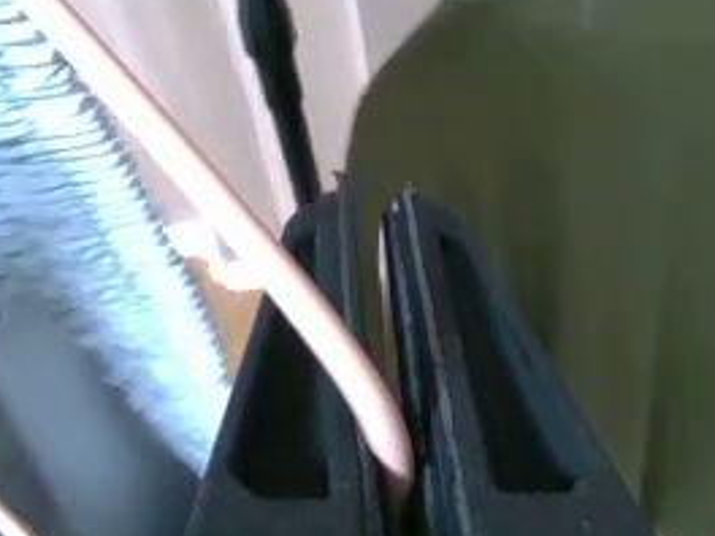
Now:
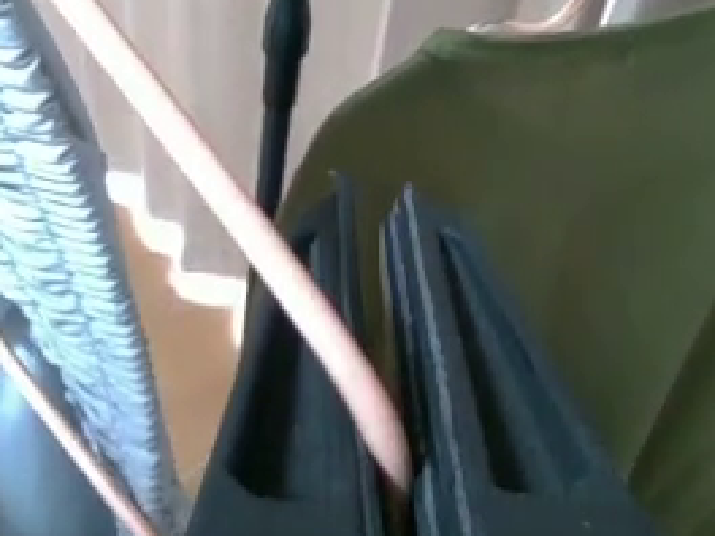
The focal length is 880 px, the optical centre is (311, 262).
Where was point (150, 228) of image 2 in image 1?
[179, 234]
